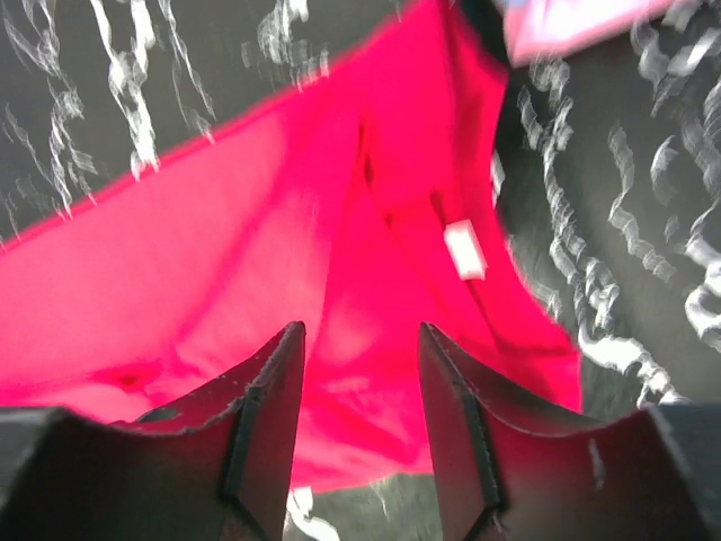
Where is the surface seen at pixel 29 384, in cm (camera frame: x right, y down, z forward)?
(-24.8, 8.1, 32.3)

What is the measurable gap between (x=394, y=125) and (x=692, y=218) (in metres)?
0.157

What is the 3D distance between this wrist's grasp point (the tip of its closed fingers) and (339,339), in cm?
11.2

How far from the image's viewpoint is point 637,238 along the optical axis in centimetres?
22.6

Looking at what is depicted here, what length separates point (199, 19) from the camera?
10.00 inches

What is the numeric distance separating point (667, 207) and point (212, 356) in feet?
0.872

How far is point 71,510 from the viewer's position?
0.120 ft

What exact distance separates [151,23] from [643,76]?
0.897 ft

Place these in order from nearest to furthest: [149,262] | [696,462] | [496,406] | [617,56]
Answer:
[696,462] → [496,406] → [617,56] → [149,262]

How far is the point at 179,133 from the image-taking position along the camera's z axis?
269 millimetres

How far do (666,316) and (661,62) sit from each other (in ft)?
0.415

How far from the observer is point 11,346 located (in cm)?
32.2

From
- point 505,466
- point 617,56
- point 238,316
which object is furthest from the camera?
point 238,316

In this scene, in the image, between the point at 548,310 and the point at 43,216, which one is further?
the point at 43,216

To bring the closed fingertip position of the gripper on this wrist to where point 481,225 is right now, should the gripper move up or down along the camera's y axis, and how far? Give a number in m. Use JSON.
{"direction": "up", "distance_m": 0.045}

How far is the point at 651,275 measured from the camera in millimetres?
228

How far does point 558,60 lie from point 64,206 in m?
0.317

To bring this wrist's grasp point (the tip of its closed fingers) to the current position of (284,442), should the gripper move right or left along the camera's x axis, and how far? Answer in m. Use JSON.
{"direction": "left", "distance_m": 0.018}

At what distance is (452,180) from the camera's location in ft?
0.737

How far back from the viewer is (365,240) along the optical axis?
0.794 feet

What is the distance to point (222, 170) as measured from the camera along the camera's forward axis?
0.868 ft

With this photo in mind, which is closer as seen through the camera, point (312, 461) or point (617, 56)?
point (617, 56)

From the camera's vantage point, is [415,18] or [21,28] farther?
[21,28]

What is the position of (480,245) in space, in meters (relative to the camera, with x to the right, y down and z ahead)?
(0.060, -0.016, 0.230)

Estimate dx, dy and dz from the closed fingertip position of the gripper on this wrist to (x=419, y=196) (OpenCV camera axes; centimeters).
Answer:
(3.0, -6.0, 7.9)

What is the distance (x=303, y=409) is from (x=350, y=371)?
0.038m

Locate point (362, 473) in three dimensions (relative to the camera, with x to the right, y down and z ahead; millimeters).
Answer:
(-2, 116, 257)
